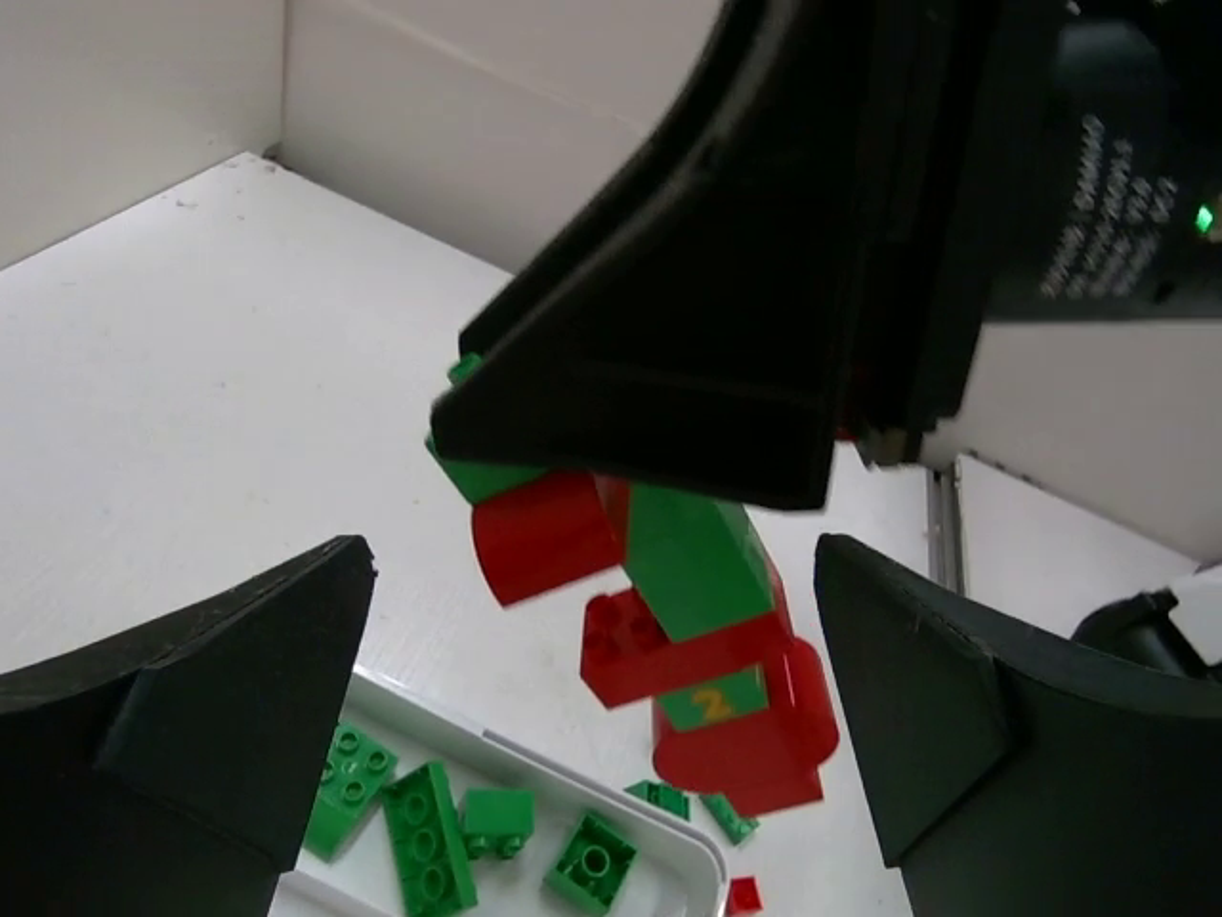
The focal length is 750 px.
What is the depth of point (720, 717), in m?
0.237
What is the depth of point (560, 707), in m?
0.419
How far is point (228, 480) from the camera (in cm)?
44.6
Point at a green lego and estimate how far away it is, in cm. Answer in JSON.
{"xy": [422, 820], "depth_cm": 33.1}
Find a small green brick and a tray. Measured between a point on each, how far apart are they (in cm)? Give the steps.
Small green brick: at (587, 877), depth ≈ 34.0 cm
Tray: at (680, 877), depth ≈ 36.8 cm
Offset in the image plane ≈ 4.8 cm
Depth offset = 36.8 - 34.0 = 2.8 cm
Distance = √(offset in the image plane² + depth offset²) = √(4.8² + 2.8²) = 5.6 cm
